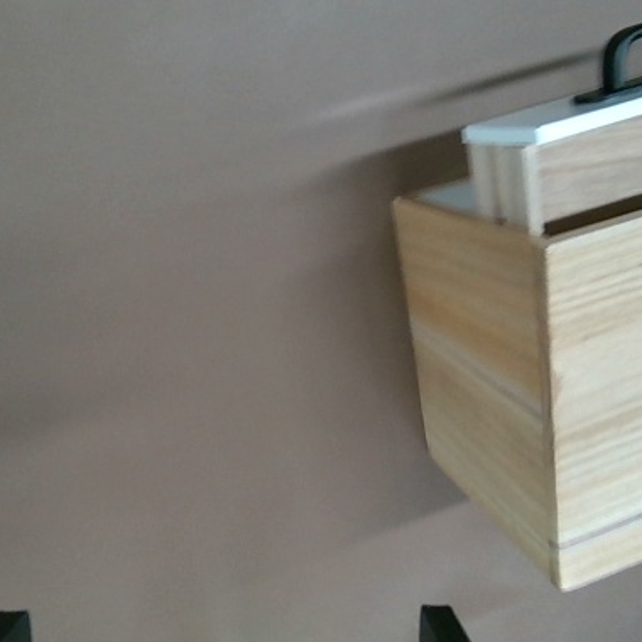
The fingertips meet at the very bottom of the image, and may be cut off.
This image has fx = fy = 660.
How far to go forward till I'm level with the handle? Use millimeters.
228 millimeters
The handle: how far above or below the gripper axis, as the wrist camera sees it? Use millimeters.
207 millimeters up
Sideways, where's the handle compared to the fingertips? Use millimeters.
208 millimeters right
